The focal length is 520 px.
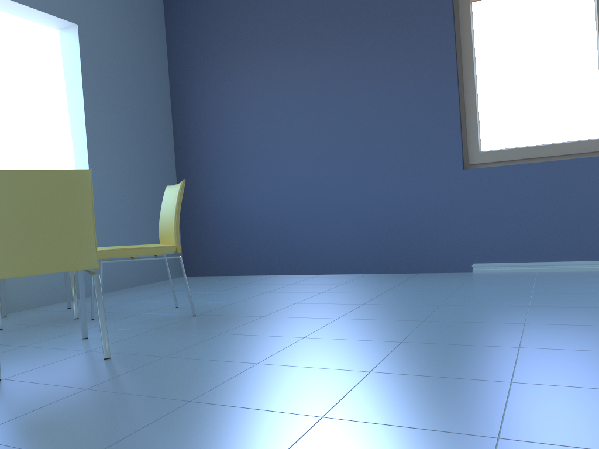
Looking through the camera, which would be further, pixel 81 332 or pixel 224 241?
pixel 224 241

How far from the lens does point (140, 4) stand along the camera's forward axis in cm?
438

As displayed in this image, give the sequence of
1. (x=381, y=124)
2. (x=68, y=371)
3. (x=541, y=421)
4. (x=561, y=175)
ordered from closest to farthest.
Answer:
(x=541, y=421) < (x=68, y=371) < (x=561, y=175) < (x=381, y=124)

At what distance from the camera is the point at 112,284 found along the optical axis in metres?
3.93

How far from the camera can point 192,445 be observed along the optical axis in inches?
43.8

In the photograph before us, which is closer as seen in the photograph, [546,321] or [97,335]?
[546,321]

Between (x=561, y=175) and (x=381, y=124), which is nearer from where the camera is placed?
(x=561, y=175)

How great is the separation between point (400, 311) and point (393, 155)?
5.45 ft

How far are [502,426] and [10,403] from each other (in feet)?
4.31

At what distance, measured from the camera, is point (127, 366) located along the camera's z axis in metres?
1.79

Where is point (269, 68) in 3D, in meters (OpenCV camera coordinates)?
(-0.24, -1.27, 4.20)

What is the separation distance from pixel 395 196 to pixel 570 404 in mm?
2676

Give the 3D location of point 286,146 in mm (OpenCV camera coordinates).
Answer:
(-101, -627, 4163)

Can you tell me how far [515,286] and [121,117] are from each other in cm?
312

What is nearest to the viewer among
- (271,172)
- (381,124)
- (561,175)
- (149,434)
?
(149,434)

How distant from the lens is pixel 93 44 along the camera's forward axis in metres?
3.90

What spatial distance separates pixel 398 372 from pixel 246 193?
301 centimetres

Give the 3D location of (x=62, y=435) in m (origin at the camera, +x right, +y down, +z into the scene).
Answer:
(-0.56, 0.50, 1.22)

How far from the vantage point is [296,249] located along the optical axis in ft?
13.7

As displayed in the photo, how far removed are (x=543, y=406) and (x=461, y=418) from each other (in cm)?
20

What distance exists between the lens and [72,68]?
382cm

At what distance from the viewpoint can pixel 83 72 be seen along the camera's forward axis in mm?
3794

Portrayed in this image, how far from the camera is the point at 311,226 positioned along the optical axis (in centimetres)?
410
